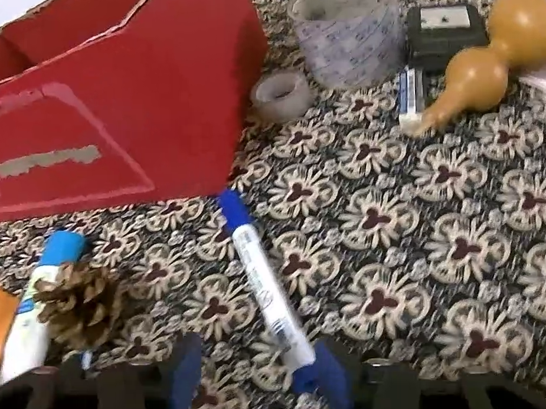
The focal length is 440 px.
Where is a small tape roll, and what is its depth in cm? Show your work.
Location: (282, 97)
Endpoints: (250, 96), (314, 96)
Span in pixels = 314 − 250 = 64 px
Real span ≈ 4.6 cm
Distance from the camera = focal length × real span / span in pixels = 440 × 4.6 / 64 = 31.6 cm
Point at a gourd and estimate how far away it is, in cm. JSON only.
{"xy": [500, 55], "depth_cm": 22.4}
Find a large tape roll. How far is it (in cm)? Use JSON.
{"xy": [344, 29], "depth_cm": 26.3}
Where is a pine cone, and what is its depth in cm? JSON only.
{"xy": [78, 306], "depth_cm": 22.6}
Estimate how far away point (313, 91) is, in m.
0.32
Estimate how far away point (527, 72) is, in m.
0.24
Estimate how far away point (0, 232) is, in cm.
36.4
